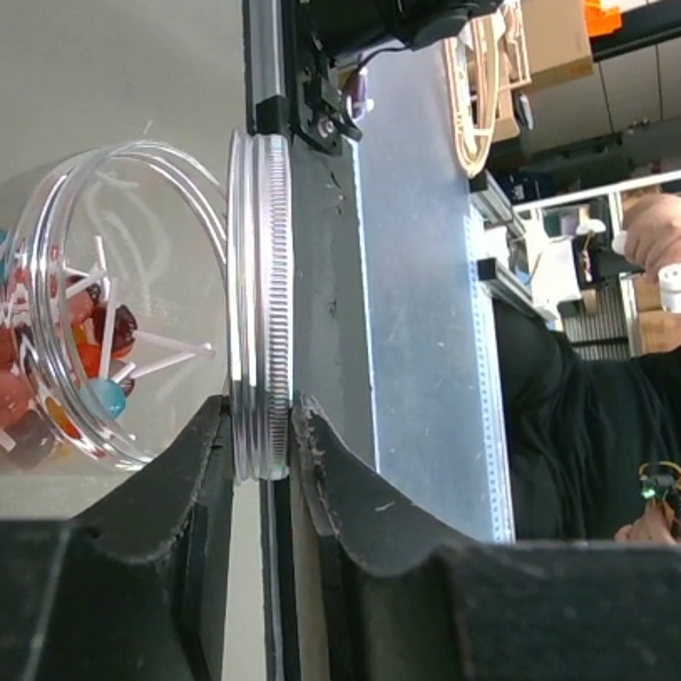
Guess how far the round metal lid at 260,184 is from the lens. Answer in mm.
Somewhere near 130 mm.

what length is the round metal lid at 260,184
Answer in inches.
That's around 3 in.

